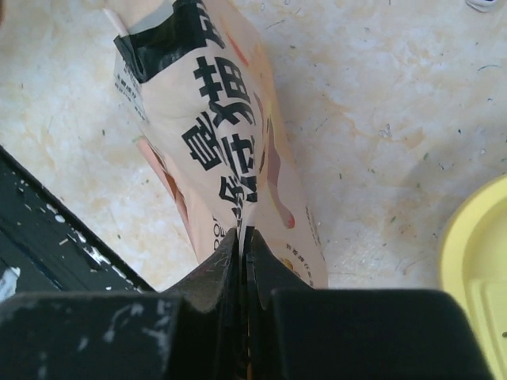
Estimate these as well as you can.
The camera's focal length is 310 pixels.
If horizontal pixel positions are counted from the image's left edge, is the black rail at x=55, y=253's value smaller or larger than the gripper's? smaller
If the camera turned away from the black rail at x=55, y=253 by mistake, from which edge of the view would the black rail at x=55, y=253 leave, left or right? left
